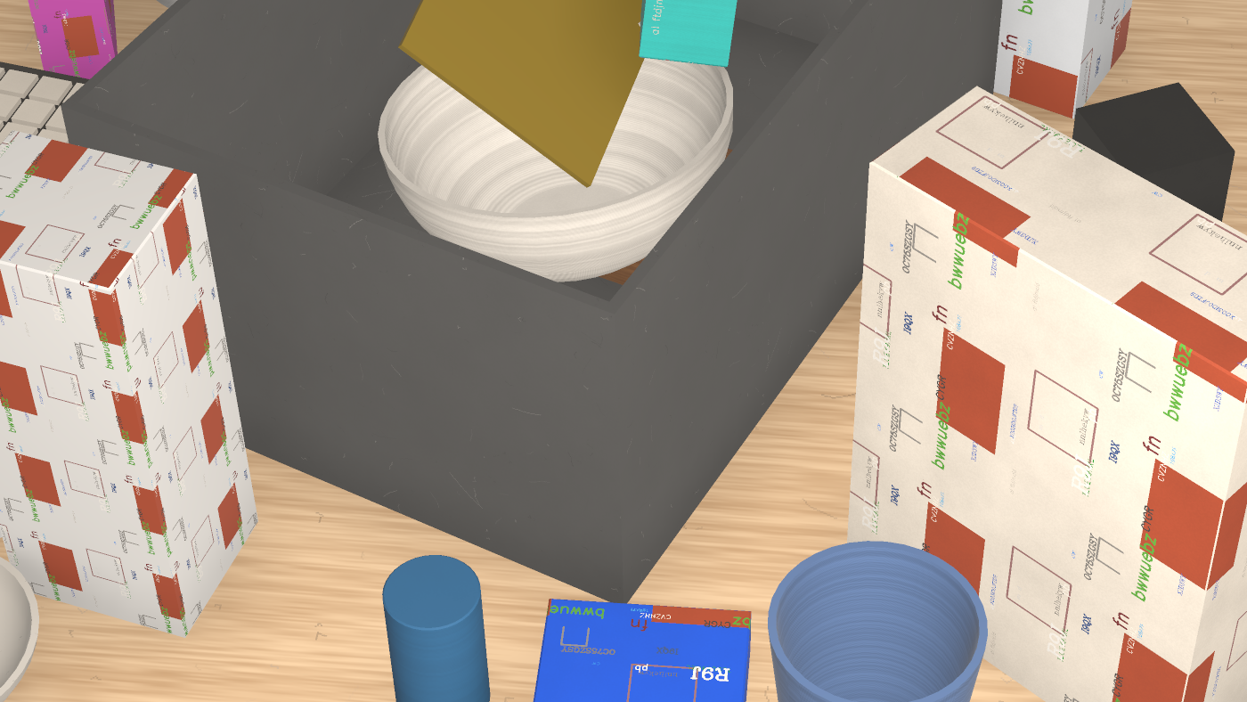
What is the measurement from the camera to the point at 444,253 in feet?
3.296

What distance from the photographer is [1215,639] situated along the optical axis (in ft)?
3.209

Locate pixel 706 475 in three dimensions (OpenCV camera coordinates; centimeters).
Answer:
(3.6, 5.4, 113.2)

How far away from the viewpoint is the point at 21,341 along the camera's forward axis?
0.989 m

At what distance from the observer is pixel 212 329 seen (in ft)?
3.417

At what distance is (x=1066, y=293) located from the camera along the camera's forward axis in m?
0.912

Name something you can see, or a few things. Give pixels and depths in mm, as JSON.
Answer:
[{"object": "tile", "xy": [537, 68], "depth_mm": 1148}]

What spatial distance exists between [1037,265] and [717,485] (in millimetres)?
266

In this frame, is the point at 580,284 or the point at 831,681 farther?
the point at 580,284

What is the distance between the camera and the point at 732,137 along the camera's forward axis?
1.306 m

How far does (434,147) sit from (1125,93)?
0.370 metres

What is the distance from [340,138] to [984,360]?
1.393 feet

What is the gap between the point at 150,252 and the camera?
973 mm

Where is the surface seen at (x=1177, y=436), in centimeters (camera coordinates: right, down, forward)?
(19.2, 3.0, 90.9)

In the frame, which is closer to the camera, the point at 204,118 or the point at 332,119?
the point at 204,118

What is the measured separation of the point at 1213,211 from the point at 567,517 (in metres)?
0.367

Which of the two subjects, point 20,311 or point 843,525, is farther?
point 843,525

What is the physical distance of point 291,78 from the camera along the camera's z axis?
3.988 ft
